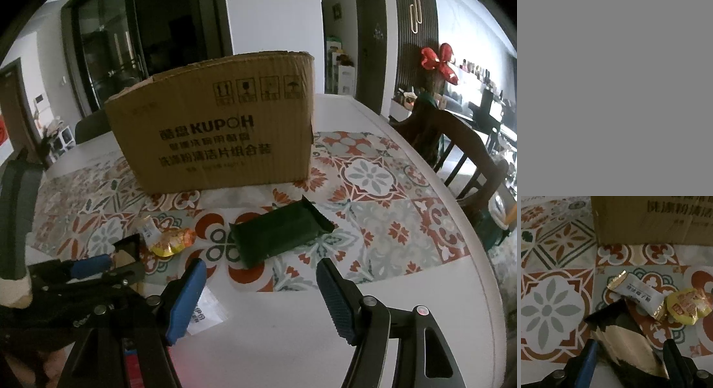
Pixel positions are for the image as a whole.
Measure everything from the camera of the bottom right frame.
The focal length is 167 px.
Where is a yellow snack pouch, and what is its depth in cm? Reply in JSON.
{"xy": [687, 306], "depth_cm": 12.8}
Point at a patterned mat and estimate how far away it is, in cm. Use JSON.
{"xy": [545, 306], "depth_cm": 14.4}
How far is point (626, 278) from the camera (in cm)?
15.2
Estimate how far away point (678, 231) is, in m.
0.17
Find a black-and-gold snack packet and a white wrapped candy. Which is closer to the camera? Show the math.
Black-and-gold snack packet: at (629, 355), depth ≈ 11.5 cm
White wrapped candy: at (640, 294), depth ≈ 14.1 cm
Comparison: 11.5 < 14.1
Closer to the camera: black-and-gold snack packet
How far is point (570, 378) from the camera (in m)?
0.08
